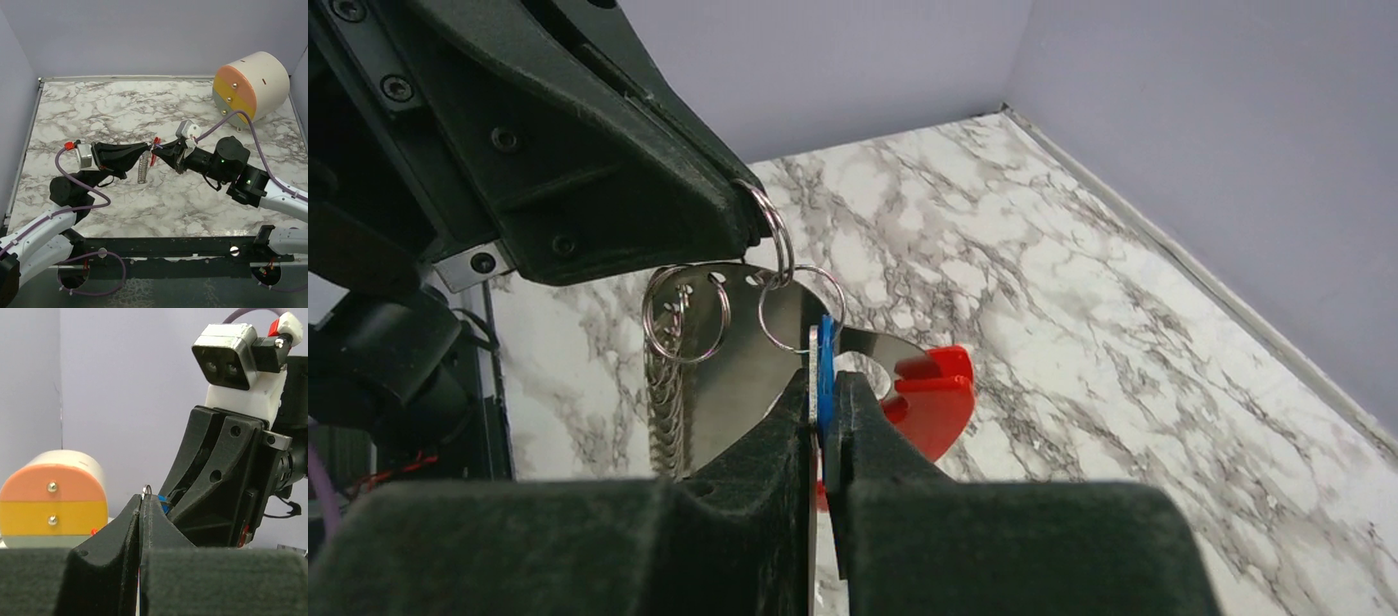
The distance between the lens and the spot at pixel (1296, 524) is forty-six centimetres.
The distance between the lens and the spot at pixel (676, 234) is thirteen centimetres.
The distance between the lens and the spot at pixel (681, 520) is four centimetres.
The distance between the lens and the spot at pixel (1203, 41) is fifty-nine centimetres.
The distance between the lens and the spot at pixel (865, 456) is nine centimetres.
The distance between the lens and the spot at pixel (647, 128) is twelve centimetres.
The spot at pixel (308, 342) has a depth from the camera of thirty-one centimetres.
